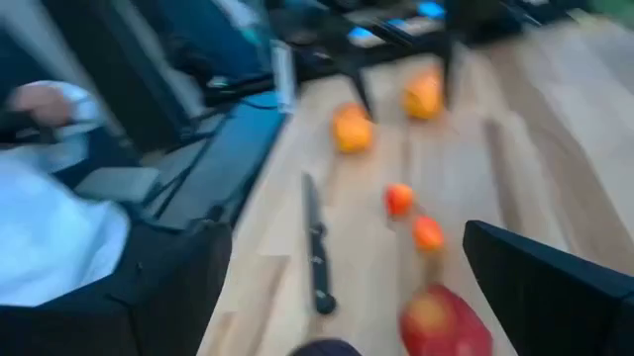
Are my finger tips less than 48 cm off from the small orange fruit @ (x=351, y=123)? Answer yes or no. Yes.
